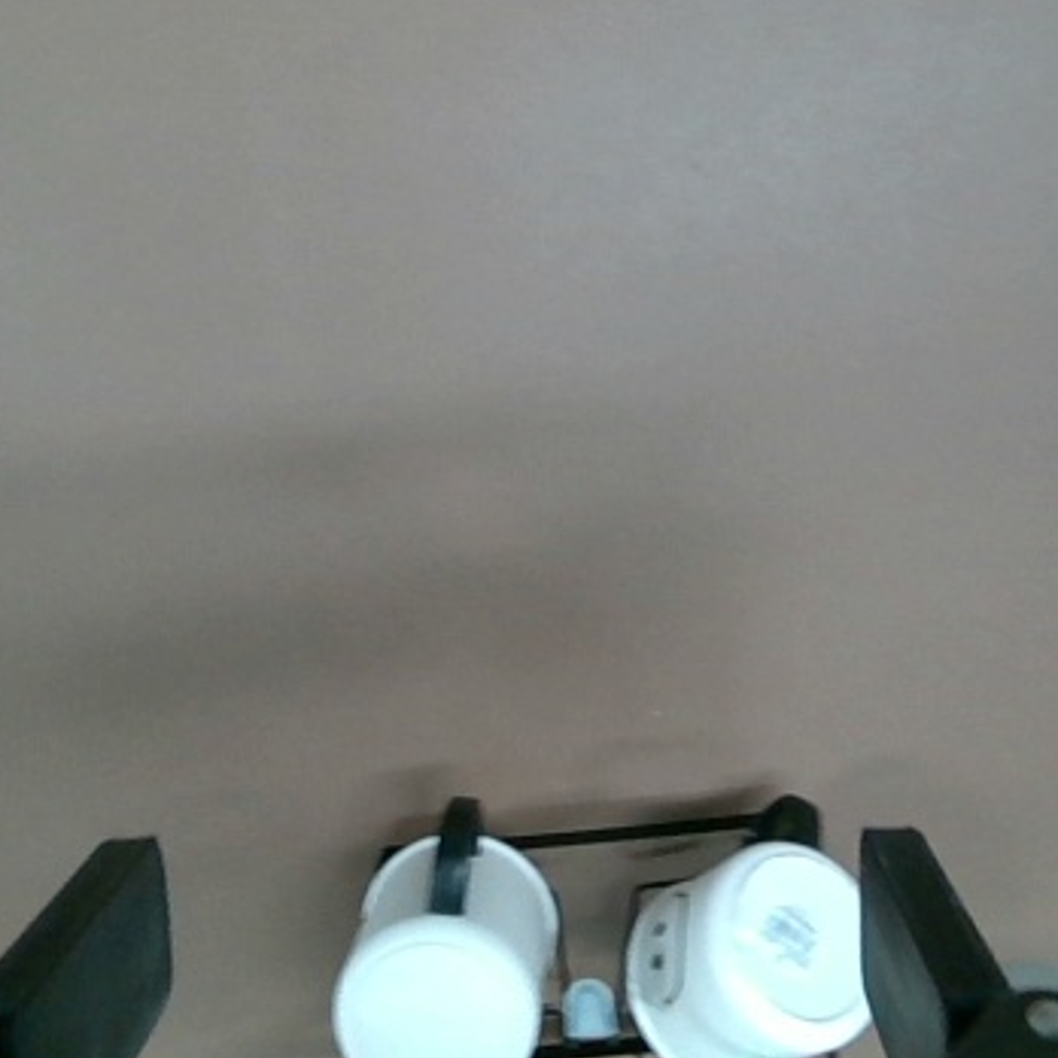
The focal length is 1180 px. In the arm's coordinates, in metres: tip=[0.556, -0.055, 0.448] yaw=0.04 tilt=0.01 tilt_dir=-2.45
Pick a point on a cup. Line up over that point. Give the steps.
Cup: at (746, 953)
Where the gripper would land: (575, 430)
Gap right in the image ~ 0.068 m
Gap up in the image ~ -0.189 m
Image right, in the arm's axes = (cos(yaw), sin(yaw)) = (cos(0.04), sin(0.04)) = (0.999, 0.040)
Image up, in the arm's axes = (-sin(yaw), cos(yaw)) = (-0.040, 0.999)
Move = gap right * image right + gap up * image up = 0.068 * (0.999, 0.040) + (-0.189) * (-0.040, 0.999) = (0.075, -0.186) m
New position = tip + move = (0.556, -0.055) + (0.075, -0.186) = (0.631, -0.241) m
Length of the move = sqrt(0.075**2 + (-0.186)**2) = 0.201 m
Lined up to begin with (within 0.02 m)? 0.201 >= 0.02, so no
